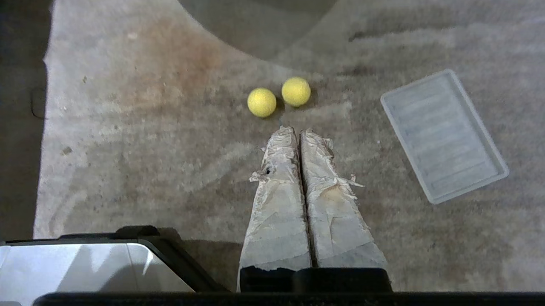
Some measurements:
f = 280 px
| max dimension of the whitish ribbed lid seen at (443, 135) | 276 millimeters. |
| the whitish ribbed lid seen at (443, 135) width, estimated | 187 millimeters. |
